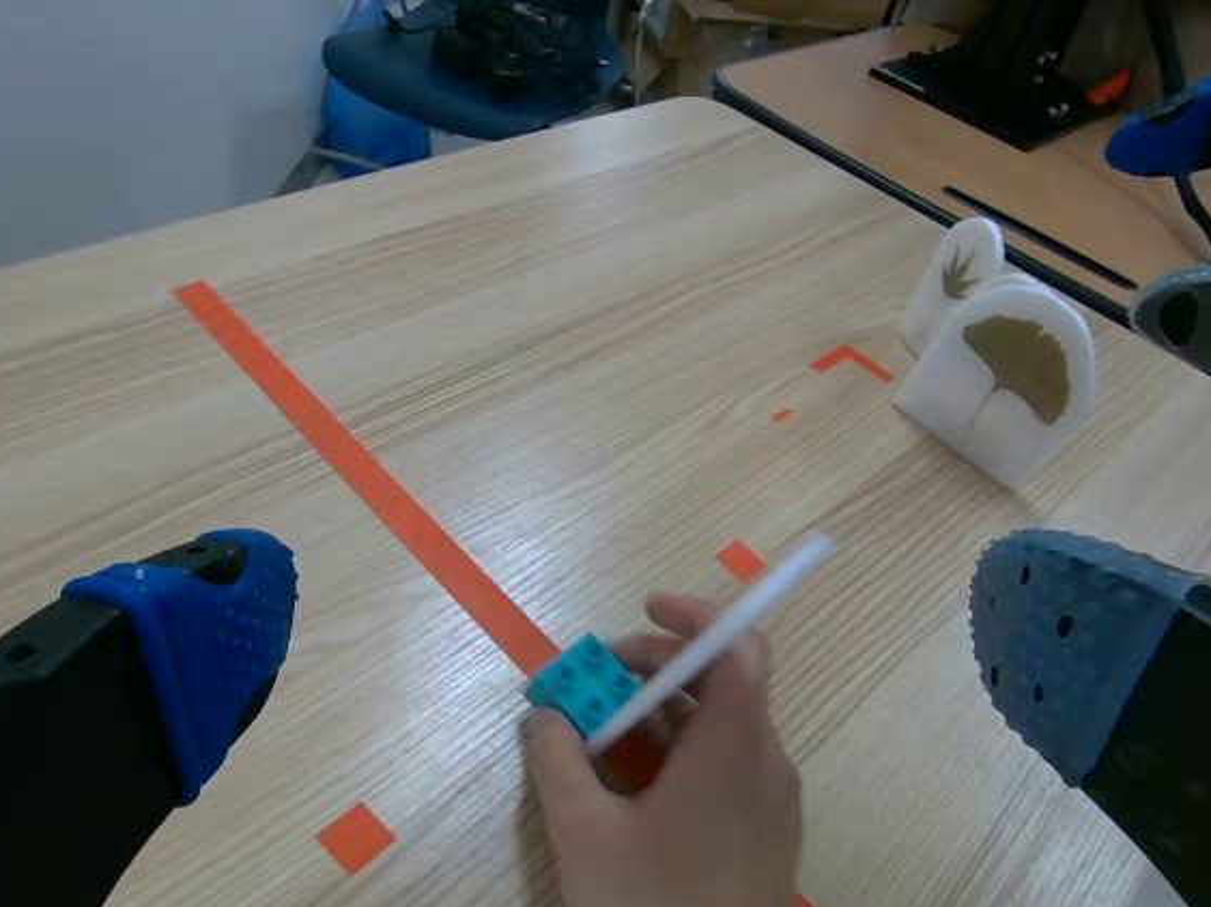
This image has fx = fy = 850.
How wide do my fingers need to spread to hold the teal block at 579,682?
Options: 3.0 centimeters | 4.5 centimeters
3.0 centimeters

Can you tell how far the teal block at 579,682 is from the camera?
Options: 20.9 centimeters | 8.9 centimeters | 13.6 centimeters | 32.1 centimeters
32.1 centimeters

